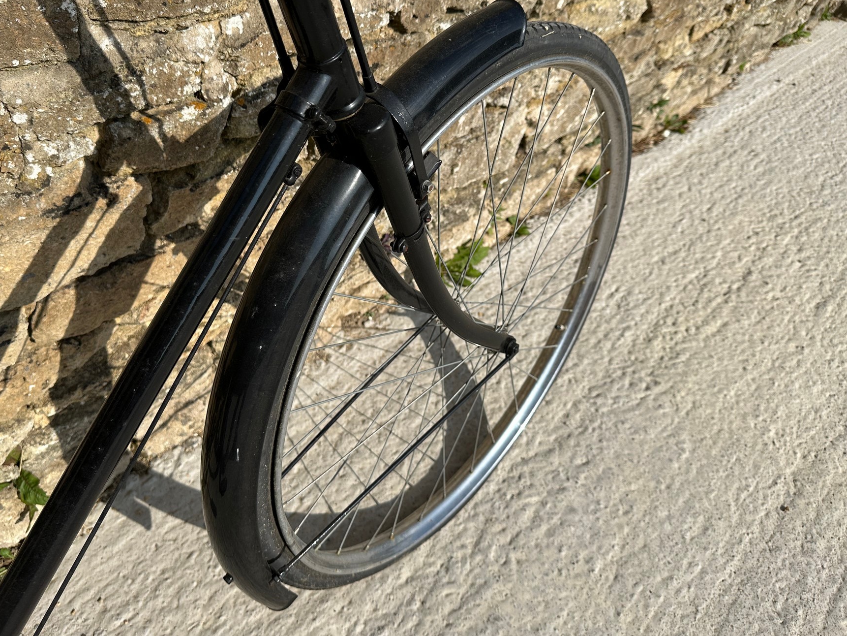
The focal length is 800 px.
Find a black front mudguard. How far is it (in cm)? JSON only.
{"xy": [321, 247], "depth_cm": 79.6}
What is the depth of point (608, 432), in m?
1.34
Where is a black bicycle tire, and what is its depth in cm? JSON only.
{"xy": [286, 329], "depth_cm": 78.5}
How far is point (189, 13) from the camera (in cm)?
98.8
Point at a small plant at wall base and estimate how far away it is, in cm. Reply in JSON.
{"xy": [23, 485], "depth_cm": 123.0}
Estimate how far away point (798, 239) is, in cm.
161.0
